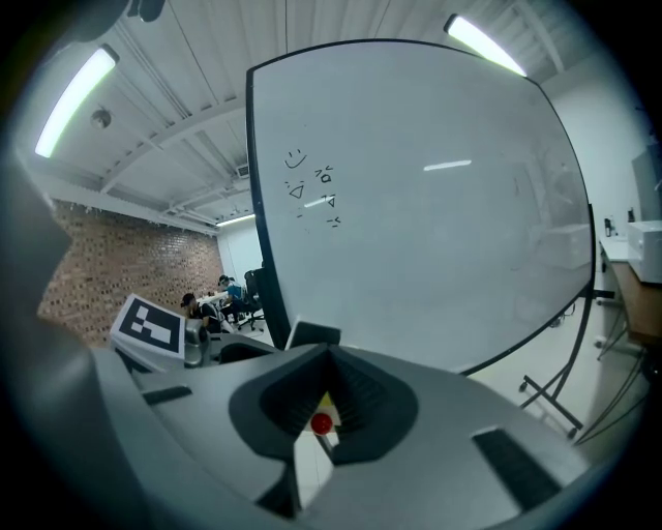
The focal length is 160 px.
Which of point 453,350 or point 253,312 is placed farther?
point 253,312

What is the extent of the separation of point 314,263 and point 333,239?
0.162ft

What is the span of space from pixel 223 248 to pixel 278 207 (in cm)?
393.6

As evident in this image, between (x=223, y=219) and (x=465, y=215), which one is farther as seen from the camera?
(x=223, y=219)

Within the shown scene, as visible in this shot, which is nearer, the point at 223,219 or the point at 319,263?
the point at 319,263

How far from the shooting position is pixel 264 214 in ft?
0.85

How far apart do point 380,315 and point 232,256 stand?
3902mm

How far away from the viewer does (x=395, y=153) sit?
0.22m

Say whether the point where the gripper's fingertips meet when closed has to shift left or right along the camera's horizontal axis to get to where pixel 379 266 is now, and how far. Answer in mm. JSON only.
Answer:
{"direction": "right", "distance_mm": 85}

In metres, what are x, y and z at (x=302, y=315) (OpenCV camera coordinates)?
(-0.049, 0.093, 0.264)

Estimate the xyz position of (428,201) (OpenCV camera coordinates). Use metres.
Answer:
(0.163, -0.101, 0.224)

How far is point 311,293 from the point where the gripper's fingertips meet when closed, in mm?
154

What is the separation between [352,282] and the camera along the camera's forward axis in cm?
25.0

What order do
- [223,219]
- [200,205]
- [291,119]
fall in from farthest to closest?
[223,219]
[200,205]
[291,119]

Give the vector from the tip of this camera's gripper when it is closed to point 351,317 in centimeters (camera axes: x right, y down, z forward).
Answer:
(4.2, 4.0, 14.8)

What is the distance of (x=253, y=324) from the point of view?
289.0cm

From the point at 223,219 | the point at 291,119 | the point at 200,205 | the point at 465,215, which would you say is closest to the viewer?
the point at 465,215

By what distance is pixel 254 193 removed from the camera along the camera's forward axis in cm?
25.8

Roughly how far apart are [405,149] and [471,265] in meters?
0.23

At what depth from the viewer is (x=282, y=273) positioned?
0.26 meters

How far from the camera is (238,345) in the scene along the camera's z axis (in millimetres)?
168

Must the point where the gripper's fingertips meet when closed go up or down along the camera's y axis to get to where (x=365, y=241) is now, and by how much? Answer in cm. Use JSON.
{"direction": "up", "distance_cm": 8.6}

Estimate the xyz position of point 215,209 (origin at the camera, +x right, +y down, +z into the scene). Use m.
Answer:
(-2.529, -1.167, 2.904)

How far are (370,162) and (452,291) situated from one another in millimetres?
262

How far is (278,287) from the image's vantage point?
264 mm

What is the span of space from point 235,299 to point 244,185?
217.0 cm

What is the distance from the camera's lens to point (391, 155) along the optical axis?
22.5 centimetres
